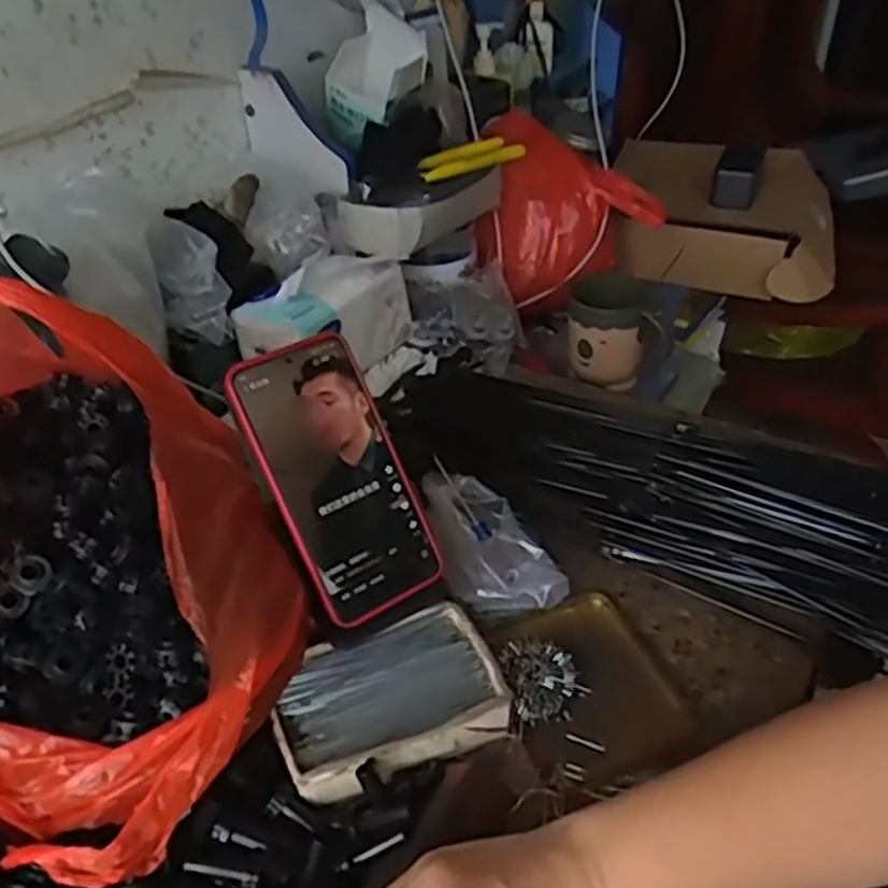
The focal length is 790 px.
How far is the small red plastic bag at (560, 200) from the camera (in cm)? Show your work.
Opposite edges: (485, 126), (610, 268)
Real span across the view ~ 21.9 cm
Span in pixels = sqrt((610 - 485)**2 + (268 - 126)**2) = 189 px
Depth = focal length * real span / span in pixels = 790 * 21.9 / 189 = 91.5 cm
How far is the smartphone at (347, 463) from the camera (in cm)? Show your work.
Opposite edges: (273, 350), (394, 613)
Real span across the view ~ 17.0 cm
Span in pixels = sqrt((394 - 273)**2 + (613 - 350)**2) = 289 px
Depth = focal length * real span / span in pixels = 790 * 17.0 / 289 = 46.5 cm
